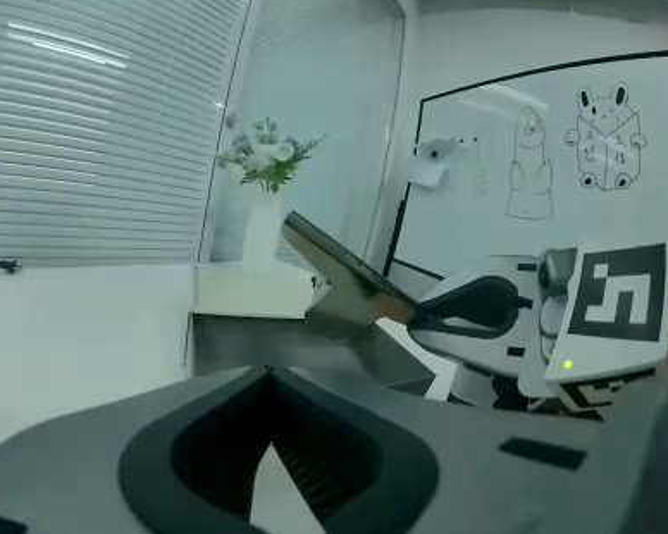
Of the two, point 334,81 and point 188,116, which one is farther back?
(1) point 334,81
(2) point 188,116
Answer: 1
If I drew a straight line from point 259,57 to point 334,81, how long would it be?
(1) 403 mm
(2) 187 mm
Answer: 1
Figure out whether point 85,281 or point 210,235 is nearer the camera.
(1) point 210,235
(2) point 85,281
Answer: 2
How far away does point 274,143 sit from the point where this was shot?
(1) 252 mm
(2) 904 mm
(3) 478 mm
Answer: 3
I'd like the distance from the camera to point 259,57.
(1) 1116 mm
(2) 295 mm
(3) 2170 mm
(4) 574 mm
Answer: 4
